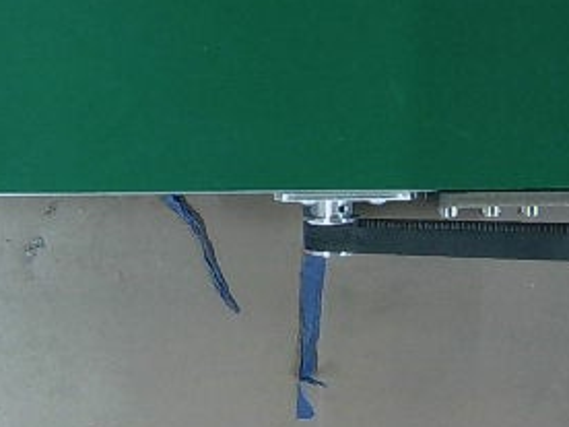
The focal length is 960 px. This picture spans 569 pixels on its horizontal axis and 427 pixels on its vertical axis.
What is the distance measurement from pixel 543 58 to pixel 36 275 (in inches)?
8.65

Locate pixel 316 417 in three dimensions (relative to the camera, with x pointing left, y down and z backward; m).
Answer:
(-0.013, 0.088, -0.420)

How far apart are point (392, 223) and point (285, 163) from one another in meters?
0.053

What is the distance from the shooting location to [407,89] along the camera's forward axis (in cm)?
33.4

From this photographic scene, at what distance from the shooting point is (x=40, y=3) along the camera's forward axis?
1.053ft

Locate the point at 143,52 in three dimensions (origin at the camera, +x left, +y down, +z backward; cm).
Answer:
(4.8, -5.5, -32.5)

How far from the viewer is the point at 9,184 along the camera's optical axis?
12.81 inches

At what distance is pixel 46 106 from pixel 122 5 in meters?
0.044

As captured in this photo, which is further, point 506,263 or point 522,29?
point 506,263

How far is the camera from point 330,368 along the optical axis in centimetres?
41.8

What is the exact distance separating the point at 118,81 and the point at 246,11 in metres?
0.050

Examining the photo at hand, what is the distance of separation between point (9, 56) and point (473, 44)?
15.9cm

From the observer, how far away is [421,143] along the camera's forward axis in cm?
33.5

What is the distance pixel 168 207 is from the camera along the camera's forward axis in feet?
1.324

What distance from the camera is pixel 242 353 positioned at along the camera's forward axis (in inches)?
16.30

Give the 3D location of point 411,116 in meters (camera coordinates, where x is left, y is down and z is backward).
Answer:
(-0.043, -0.033, -0.334)

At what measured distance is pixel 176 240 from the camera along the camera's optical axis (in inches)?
15.97

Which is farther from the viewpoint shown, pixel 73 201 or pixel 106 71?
pixel 73 201

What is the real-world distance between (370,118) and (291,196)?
38mm

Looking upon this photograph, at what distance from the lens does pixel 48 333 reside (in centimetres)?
40.6

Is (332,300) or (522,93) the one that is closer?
(522,93)
